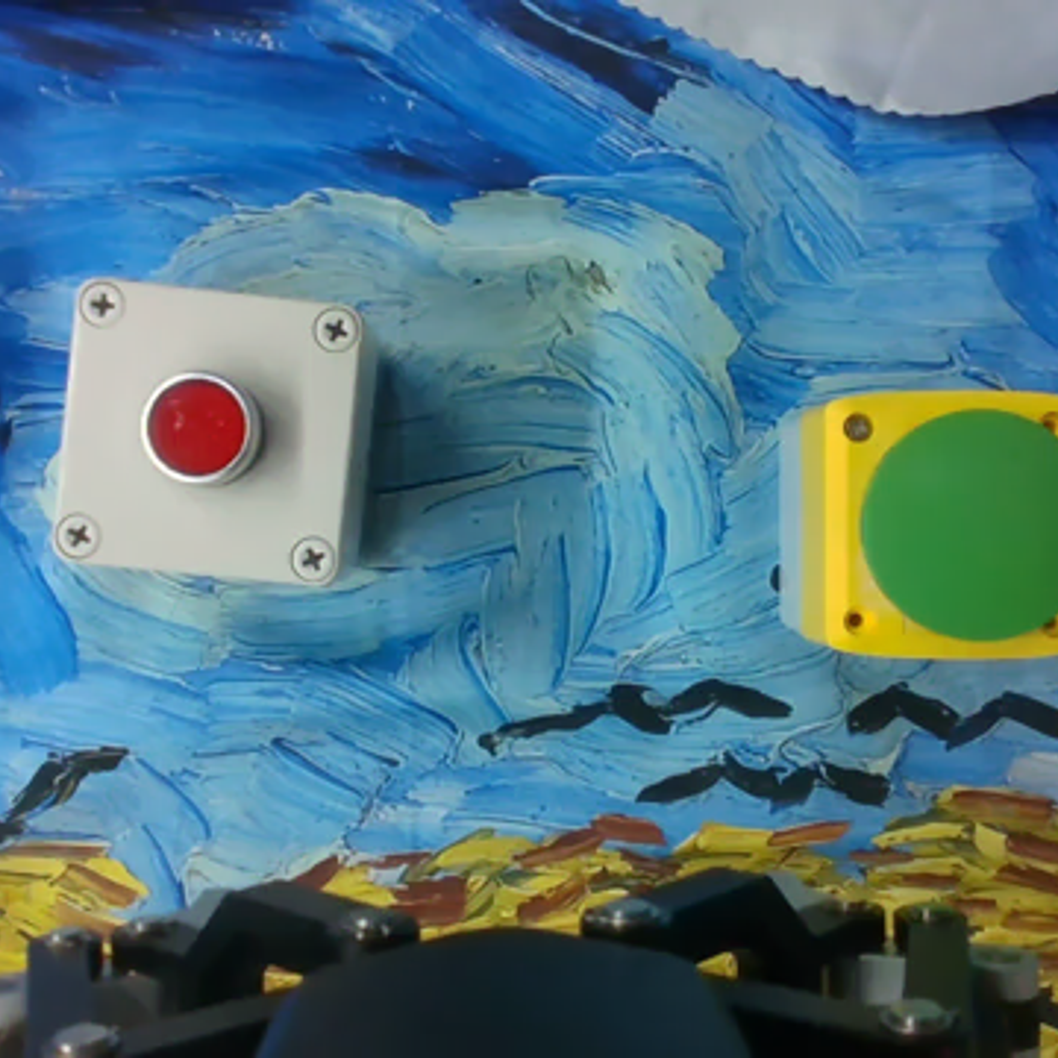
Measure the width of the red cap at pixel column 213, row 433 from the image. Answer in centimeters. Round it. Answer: The span of the red cap at pixel column 213, row 433 from edge to edge is 3 cm.
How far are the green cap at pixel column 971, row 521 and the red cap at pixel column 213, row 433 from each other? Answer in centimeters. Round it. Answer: Measured point to point, the green cap at pixel column 971, row 521 and the red cap at pixel column 213, row 433 are 19 cm apart.
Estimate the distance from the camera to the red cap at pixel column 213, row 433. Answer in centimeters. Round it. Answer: The distance from the camera to the red cap at pixel column 213, row 433 is 33 cm.
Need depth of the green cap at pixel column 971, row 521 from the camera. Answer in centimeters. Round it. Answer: The distance between the camera and the green cap at pixel column 971, row 521 comes out to 34 cm.
